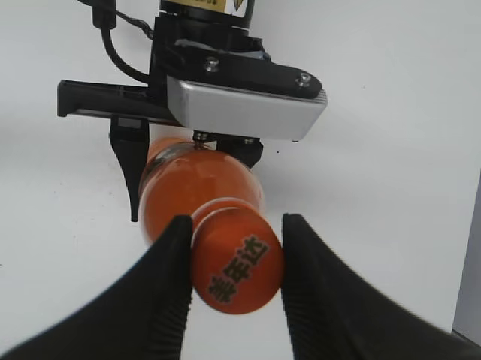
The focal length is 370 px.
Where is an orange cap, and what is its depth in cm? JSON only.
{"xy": [237, 255], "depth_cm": 10.5}
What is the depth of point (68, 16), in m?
0.31
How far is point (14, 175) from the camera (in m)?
0.31
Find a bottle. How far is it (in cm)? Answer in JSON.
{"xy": [194, 180], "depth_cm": 15.9}
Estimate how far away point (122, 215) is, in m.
0.33
